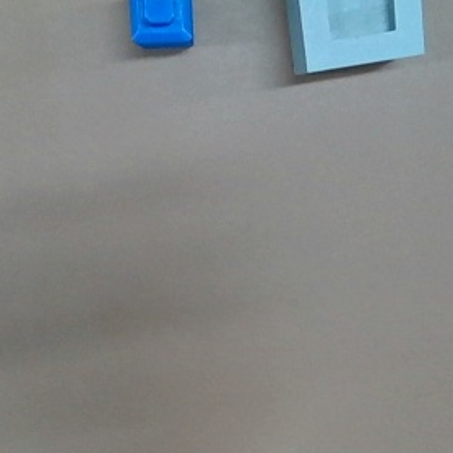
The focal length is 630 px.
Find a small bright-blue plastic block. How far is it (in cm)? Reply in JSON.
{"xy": [159, 0], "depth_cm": 46.6}
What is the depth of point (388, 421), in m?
0.635
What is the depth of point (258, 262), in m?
0.594
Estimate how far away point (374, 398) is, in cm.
62.9
